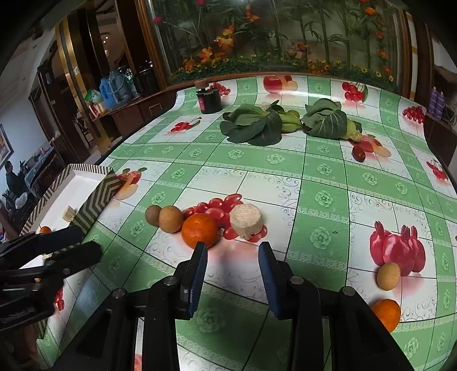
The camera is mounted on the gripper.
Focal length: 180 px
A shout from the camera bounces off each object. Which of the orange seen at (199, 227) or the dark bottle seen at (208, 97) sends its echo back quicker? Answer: the orange
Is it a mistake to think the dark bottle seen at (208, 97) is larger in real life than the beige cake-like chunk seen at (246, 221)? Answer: no
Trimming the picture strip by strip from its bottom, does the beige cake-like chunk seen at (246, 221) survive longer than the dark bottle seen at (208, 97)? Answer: no
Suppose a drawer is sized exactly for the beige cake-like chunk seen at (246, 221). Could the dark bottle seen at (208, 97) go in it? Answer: no
